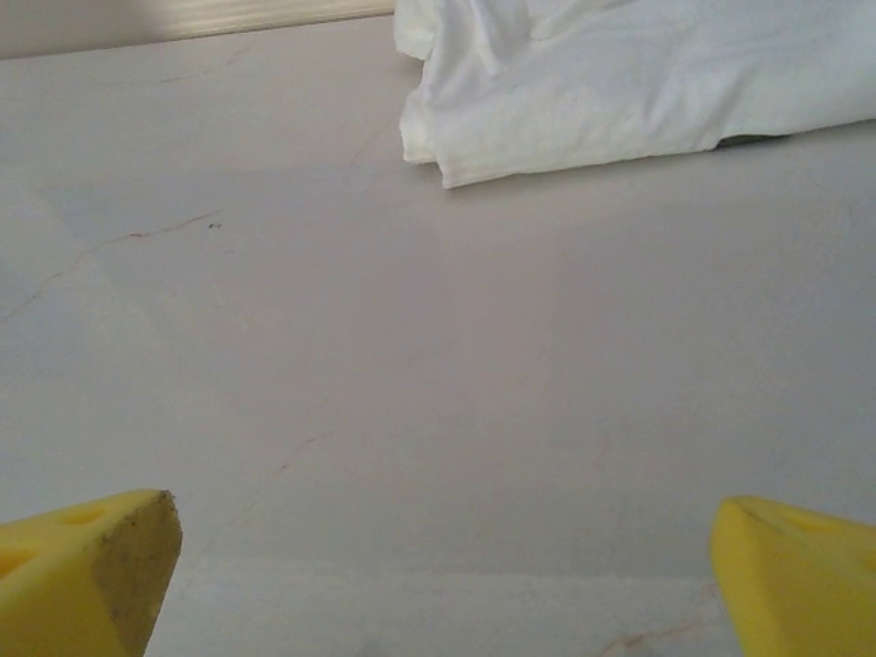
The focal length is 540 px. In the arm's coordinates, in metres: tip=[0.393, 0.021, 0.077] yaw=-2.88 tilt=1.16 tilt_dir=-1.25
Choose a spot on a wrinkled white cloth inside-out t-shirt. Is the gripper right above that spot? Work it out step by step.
Wrinkled white cloth inside-out t-shirt: pixel (616, 82)
Spot straight below the gripper: (471, 603)
Gap right in the image ≈ 0.072 m
Gap up in the image ≈ 0.197 m
Image right, in the arm's axes = (cos(yaw), sin(yaw)) = (cos(-2.88), sin(-2.88)) = (-0.966, -0.259)
Image up, in the arm's axes = (-sin(yaw), cos(yaw)) = (0.259, -0.966)
Move = gap right × image right + gap up × image up = 0.072 × (-0.966, -0.259) + 0.197 × (0.259, -0.966) = (-0.019, -0.209) m
Goal = tip + move = (0.393, 0.021) + (-0.019, -0.209) = (0.374, -0.188) m
Length of the move = √((-0.019)² + (-0.209)²) = 0.210 m
Lined up (within 0.02 m)? 0.210 ≥ 0.02, so no
